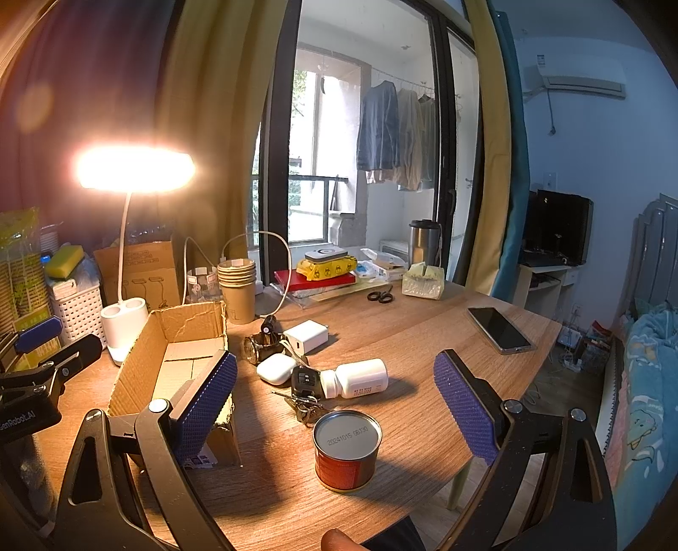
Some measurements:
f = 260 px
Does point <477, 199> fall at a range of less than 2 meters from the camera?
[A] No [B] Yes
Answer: [B] Yes
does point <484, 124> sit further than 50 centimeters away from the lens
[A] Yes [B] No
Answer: [A] Yes
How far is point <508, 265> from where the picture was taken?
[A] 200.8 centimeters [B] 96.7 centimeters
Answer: [B] 96.7 centimeters
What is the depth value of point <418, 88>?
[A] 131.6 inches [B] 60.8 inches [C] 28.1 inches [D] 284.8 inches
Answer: [B] 60.8 inches
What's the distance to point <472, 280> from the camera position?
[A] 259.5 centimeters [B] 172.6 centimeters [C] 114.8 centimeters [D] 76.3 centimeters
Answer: [C] 114.8 centimeters
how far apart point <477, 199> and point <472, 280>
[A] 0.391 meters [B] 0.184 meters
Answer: [A] 0.391 meters
